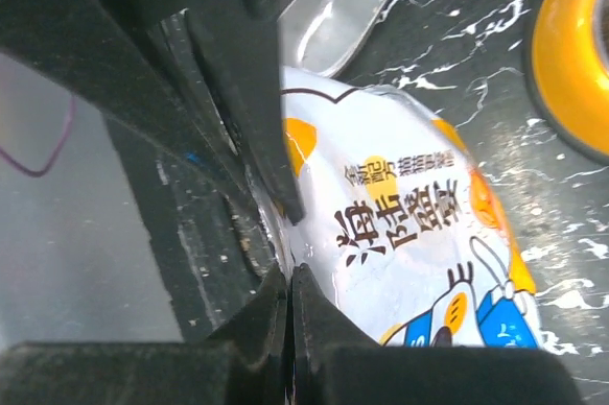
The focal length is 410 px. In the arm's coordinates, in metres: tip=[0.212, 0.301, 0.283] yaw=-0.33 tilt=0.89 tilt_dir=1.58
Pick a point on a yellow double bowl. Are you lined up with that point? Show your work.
Yellow double bowl: pixel (584, 94)
Where the gripper would land if it went straight down: (399, 228)
Gap right in the image ≈ 0.141 m
Gap up in the image ≈ 0.107 m
Image right, in the arm's axes = (cos(yaw), sin(yaw)) = (cos(-0.33), sin(-0.33)) = (0.946, -0.324)
Image up, in the arm's axes = (-sin(yaw), cos(yaw)) = (0.324, 0.946)
Move = gap right × image right + gap up × image up = 0.141 × (0.946, -0.324) + 0.107 × (0.324, 0.946) = (0.168, 0.056) m
Goal = tip + move = (0.212, 0.301) + (0.168, 0.056) = (0.380, 0.357) m
Distance to move = √(0.168² + 0.056²) = 0.177 m
Lined up (within 0.02 m)? 0.177 ≥ 0.02, so no
